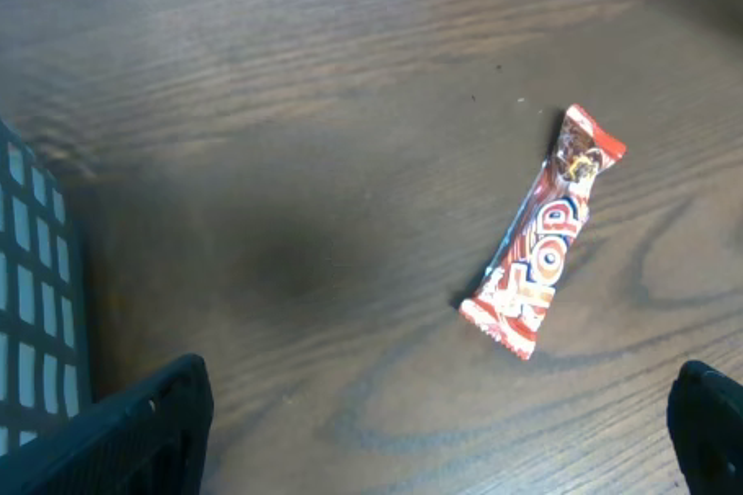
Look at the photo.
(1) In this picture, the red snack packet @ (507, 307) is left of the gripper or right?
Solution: right
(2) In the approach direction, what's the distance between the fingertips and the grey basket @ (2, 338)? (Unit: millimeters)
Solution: ~90 millimeters
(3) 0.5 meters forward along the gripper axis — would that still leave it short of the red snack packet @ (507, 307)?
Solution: no
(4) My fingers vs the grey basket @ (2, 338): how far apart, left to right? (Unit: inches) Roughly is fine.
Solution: 7 inches left
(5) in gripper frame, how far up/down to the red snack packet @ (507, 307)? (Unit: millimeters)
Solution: 139 millimeters down
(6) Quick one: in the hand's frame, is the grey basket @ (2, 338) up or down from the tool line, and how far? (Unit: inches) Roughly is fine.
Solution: 3 inches down
